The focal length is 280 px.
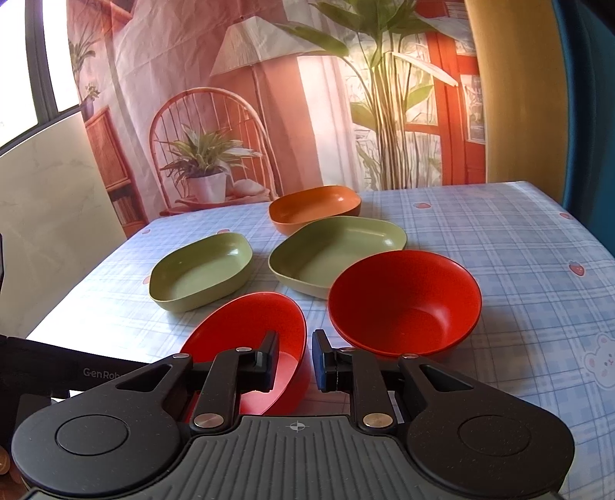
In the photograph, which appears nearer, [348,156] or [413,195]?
[413,195]

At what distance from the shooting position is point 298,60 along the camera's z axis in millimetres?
537

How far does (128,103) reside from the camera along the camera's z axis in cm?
72.3

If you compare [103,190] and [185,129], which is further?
[103,190]

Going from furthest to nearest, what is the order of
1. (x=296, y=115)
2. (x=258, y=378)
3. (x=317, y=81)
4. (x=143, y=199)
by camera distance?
(x=143, y=199), (x=296, y=115), (x=317, y=81), (x=258, y=378)

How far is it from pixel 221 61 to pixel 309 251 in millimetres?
577

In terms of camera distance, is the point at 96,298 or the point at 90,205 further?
the point at 90,205

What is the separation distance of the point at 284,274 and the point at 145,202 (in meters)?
0.856

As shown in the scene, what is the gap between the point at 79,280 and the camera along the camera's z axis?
102.1cm

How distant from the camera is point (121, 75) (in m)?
0.664

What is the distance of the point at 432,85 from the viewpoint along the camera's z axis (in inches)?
18.68

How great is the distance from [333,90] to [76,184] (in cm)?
113.7

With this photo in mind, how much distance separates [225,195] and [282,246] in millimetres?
523

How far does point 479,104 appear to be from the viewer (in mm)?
452

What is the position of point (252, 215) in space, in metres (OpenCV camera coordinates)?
(-0.085, -0.108, 0.578)

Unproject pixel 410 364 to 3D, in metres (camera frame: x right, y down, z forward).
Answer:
(0.036, 0.030, 0.081)

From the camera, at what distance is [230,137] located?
708mm

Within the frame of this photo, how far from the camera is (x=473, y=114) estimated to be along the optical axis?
47.3 centimetres

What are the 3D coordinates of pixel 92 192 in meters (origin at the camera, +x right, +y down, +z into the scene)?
(-0.914, -0.346, 1.040)

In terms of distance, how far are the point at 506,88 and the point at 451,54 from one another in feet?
0.623

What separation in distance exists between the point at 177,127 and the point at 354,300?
2.530ft

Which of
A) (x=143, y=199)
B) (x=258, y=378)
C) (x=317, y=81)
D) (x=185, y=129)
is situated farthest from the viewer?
(x=143, y=199)

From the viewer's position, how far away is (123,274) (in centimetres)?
49.8
